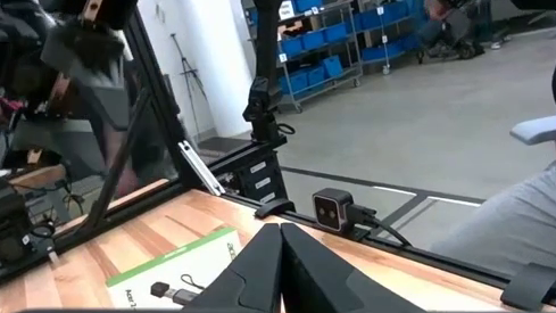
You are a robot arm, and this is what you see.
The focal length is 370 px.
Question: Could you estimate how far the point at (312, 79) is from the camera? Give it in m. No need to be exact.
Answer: 4.3

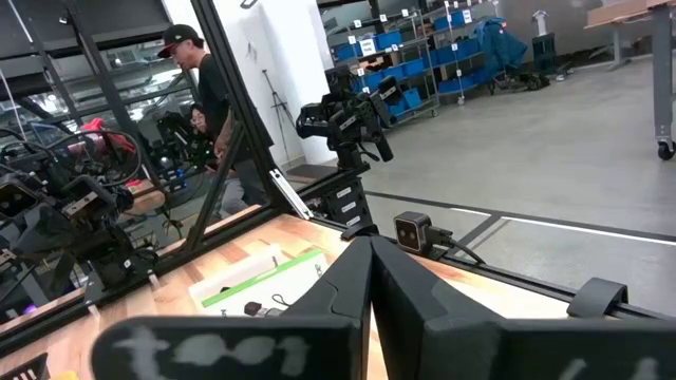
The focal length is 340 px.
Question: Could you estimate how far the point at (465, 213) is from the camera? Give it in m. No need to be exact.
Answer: 2.2

